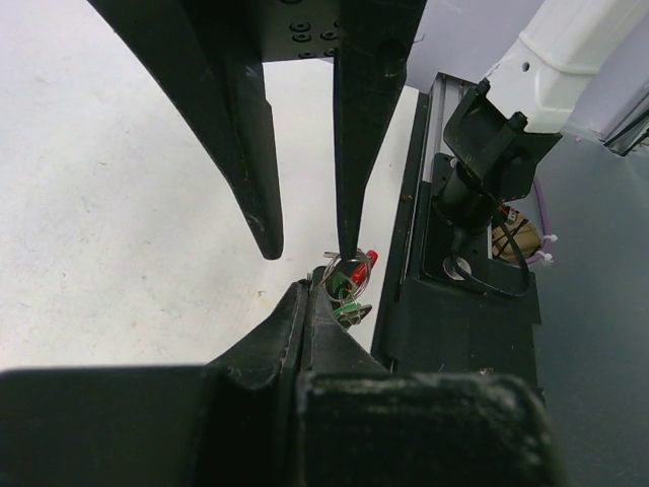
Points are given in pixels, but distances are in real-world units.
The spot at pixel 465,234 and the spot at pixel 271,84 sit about 33.2cm from each other.
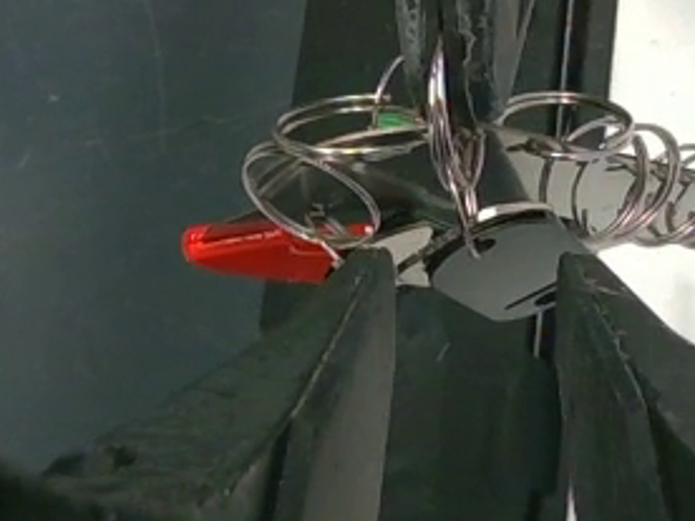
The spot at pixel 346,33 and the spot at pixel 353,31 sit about 0.4cm from each other.
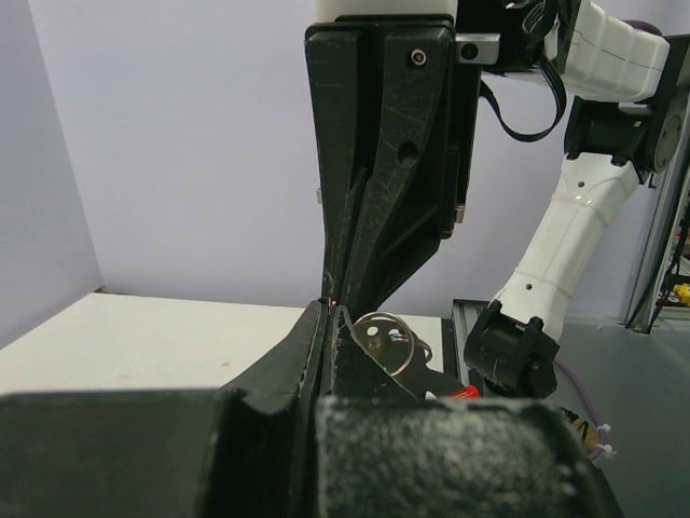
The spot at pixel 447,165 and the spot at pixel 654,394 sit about 55.7cm from each other.
